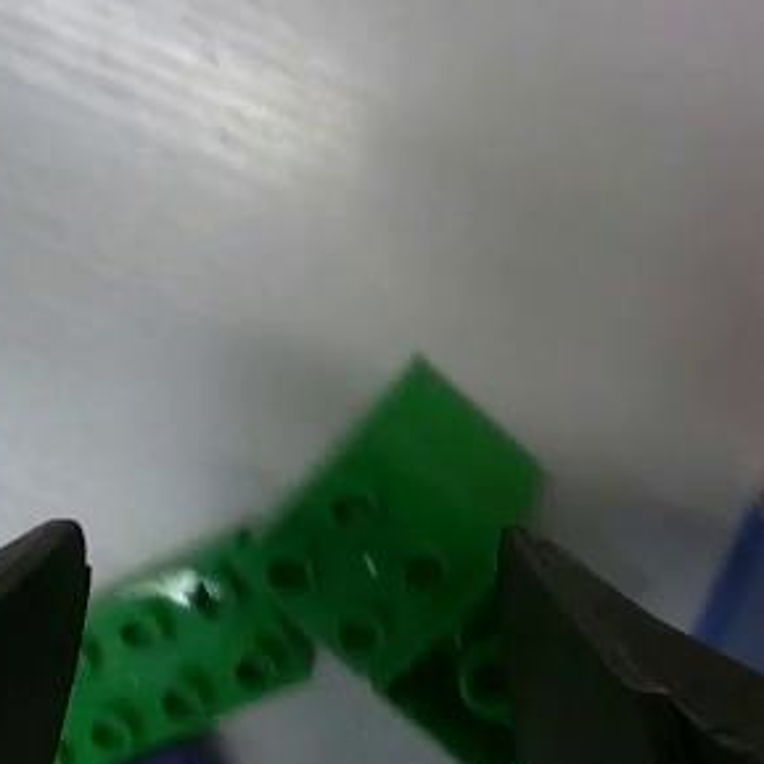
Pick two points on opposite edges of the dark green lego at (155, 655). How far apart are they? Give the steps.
Physical span ≈ 3.1 cm
Opposite edges: (123, 585), (192, 733)
Span in pixels = sqrt((192 - 123)^2 + (733 - 585)^2) = 163 px
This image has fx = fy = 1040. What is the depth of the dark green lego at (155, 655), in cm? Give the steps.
Distance from the camera = focal length * physical span / span in pixels = 1040 * 3.1 / 163 = 19.8 cm
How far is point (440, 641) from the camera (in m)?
0.18
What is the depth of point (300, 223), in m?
0.18
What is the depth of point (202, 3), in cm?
17.7
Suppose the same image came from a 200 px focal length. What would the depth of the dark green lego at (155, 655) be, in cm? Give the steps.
Distance from the camera = focal length * physical span / span in pixels = 200 * 3.1 / 163 = 3.8 cm
